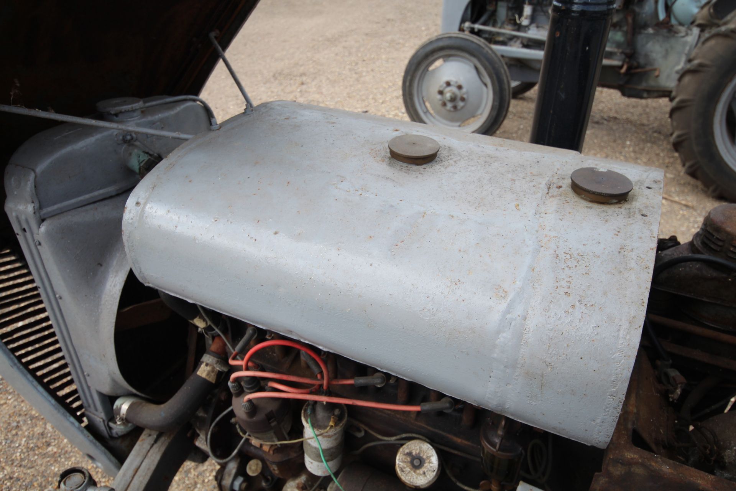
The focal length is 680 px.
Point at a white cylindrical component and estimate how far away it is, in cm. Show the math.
Pixel: (325, 440)
Edges: (318, 475), (335, 406)
Apparent span = √((335 − 318)² + (475 − 406)²) = 71 px
True span ≈ 9.3 cm
Depth = focal length × true span ÷ apparent span = 680 × 9.3 ÷ 71 = 89.1 cm
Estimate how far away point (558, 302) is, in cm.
65.2
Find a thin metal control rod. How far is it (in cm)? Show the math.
Pixel: (232, 72)
Edges: (211, 32), (252, 109)
Apparent span = √((252 − 211)² + (109 − 32)²) = 87 px
True span ≈ 12.6 cm
Depth = focal length × true span ÷ apparent span = 680 × 12.6 ÷ 87 = 98.5 cm
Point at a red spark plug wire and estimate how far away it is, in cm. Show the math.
Pixel: (330, 399)
Edges: (246, 395), (421, 409)
Apparent span = √((421 − 246)² + (409 − 395)²) = 176 px
True span ≈ 21.7 cm
Depth = focal length × true span ÷ apparent span = 680 × 21.7 ÷ 176 = 83.8 cm
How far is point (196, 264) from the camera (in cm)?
78.1
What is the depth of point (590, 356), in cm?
63.8
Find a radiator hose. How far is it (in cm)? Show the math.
Pixel: (177, 401)
Edges: (117, 422), (224, 360)
Apparent span = √((224 − 117)² + (422 − 360)²) = 124 px
True span ≈ 17.3 cm
Depth = focal length × true span ÷ apparent span = 680 × 17.3 ÷ 124 = 94.9 cm
